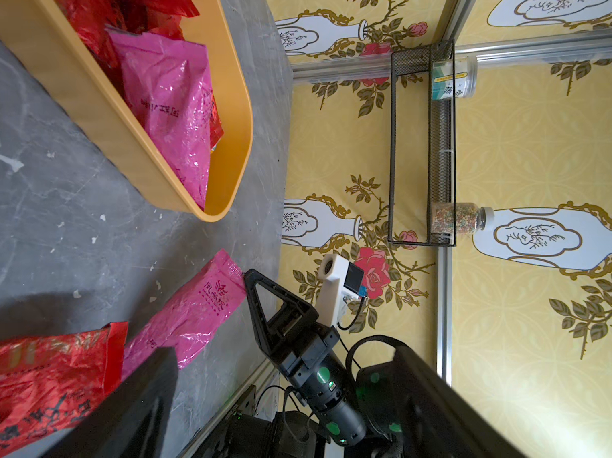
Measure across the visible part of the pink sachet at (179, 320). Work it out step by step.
Physical size ≈ 5.2 cm
Opposite edges: (164, 306), (205, 344)
Size in the image = √((205 − 164)² + (344 − 306)²) = 56 px
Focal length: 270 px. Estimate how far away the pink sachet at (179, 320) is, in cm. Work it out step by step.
Distance from the camera = focal length × physical size ÷ size in the image = 270 × 5.2 ÷ 56 = 25.1 cm
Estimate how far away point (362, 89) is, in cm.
77.5
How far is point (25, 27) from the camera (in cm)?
13.0
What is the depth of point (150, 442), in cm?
8.0
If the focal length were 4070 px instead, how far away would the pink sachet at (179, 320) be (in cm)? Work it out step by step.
Distance from the camera = focal length × physical size ÷ size in the image = 4070 × 5.2 ÷ 56 = 377.9 cm
